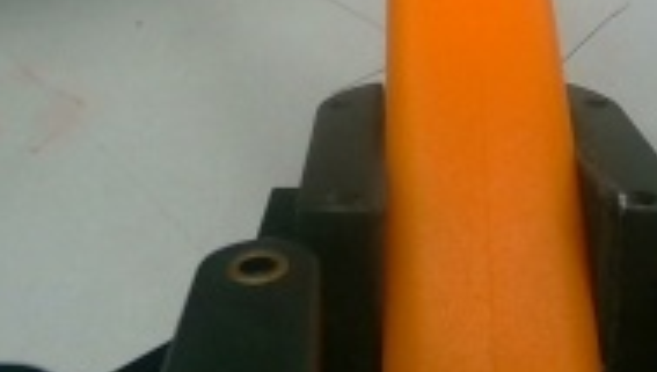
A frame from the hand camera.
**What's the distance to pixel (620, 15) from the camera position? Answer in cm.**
Approximately 22.6 cm.

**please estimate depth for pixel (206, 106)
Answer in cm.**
Approximately 25.5 cm.

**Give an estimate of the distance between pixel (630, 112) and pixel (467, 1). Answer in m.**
Approximately 0.130 m.

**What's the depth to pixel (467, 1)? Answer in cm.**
Approximately 9.7 cm.

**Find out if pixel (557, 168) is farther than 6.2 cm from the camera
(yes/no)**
Yes.

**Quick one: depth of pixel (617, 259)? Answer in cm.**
Approximately 7.6 cm.

